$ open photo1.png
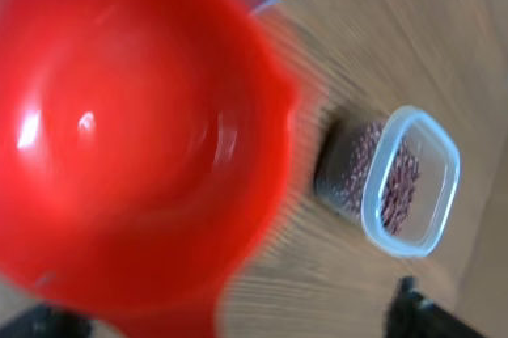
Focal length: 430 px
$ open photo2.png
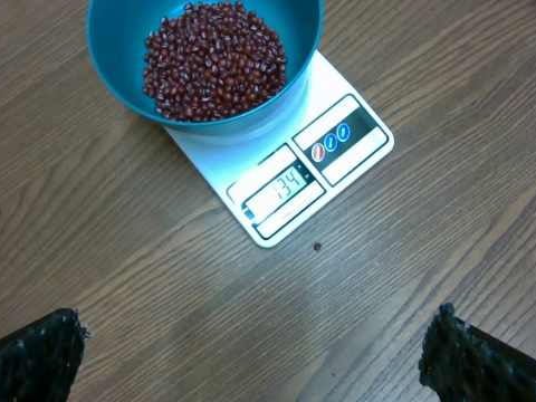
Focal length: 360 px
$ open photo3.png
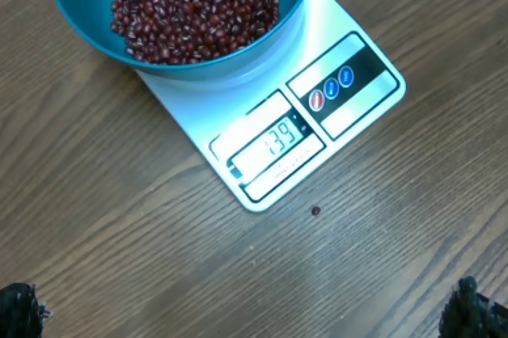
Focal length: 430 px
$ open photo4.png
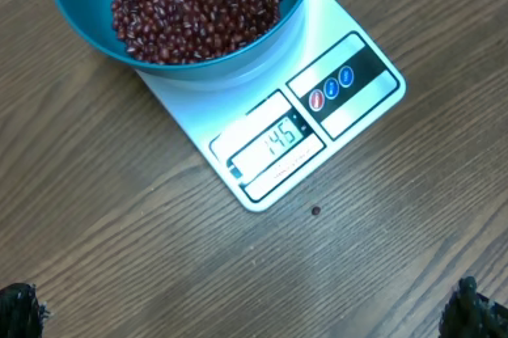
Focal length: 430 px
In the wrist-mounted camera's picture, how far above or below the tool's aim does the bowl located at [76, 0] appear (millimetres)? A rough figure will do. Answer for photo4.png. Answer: 44 up
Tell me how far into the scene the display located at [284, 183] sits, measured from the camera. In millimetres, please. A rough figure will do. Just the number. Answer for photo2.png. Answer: 309
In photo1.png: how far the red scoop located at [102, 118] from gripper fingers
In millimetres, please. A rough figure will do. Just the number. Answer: 52
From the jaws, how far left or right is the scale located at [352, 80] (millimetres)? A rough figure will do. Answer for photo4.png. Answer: 78 right
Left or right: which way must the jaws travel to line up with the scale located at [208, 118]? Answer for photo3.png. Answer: left
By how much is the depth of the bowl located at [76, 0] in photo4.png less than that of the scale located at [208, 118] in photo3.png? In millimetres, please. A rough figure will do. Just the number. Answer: 42
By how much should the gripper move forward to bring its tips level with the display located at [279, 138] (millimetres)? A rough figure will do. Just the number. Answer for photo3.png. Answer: 213
